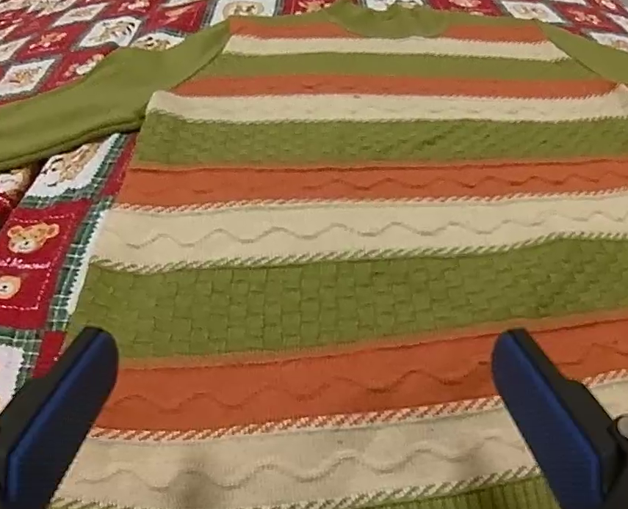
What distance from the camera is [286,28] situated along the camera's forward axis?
0.414 meters

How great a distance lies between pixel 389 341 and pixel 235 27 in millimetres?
365

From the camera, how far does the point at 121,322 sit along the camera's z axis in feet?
0.662

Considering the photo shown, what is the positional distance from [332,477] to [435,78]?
0.999 ft

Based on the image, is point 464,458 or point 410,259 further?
point 410,259

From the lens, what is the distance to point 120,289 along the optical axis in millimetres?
213

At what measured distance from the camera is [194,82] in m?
0.337

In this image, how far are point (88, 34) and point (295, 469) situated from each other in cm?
55.9

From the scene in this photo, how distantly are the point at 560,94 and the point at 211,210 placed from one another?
0.294 metres

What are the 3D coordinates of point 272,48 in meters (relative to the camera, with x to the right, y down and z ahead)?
(-0.037, -0.187, 0.379)

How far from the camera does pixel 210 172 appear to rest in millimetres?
260

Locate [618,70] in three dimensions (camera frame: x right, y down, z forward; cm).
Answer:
(31.2, -17.5, 35.0)

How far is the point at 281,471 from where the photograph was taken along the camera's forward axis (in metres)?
0.161

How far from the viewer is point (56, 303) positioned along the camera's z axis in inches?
8.43

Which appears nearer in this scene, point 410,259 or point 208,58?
point 410,259

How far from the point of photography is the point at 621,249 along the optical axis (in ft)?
0.690

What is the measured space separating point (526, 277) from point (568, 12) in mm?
502

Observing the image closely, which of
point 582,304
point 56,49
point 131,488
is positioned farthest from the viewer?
point 56,49

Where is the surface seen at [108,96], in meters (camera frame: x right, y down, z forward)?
(-0.178, -0.133, 0.342)

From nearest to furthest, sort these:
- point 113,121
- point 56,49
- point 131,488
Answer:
point 131,488 → point 113,121 → point 56,49

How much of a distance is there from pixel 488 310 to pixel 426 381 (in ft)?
0.150

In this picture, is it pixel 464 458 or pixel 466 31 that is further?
pixel 466 31

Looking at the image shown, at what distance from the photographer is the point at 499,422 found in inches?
6.59
